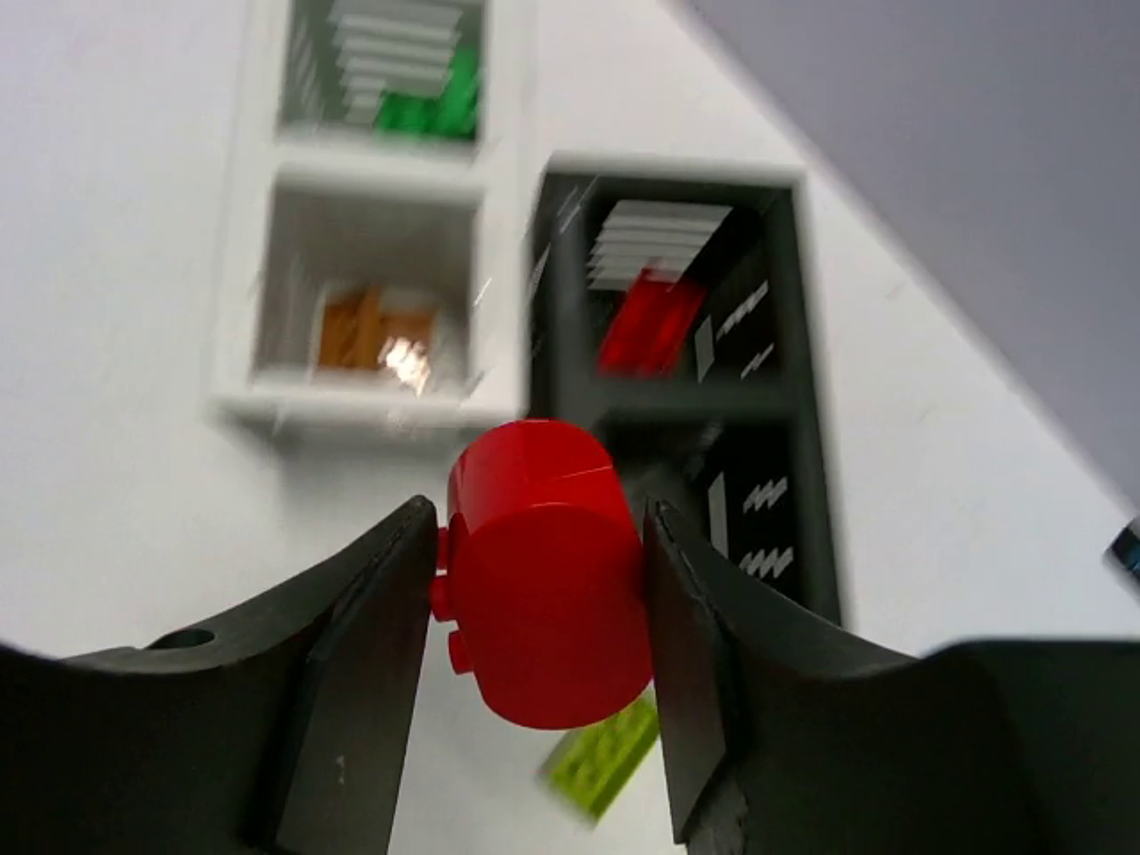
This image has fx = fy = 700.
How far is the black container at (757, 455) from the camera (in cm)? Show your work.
Real span ≈ 10.9 cm
Edges: (531, 414), (813, 382)
Apparent span = √((813 − 531)² + (414 − 382)²) = 284 px
Depth = focal length × real span ÷ apparent span = 700 × 10.9 ÷ 284 = 26.9 cm
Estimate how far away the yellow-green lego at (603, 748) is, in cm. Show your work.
Real span ≈ 6.0 cm
Edges: (565, 799), (642, 697)
Apparent span = √((642 − 565)² + (799 − 697)²) = 128 px
Depth = focal length × real span ÷ apparent span = 700 × 6.0 ÷ 128 = 32.8 cm
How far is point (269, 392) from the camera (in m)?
0.233
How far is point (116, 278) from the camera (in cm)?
35.8
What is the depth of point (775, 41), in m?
0.416
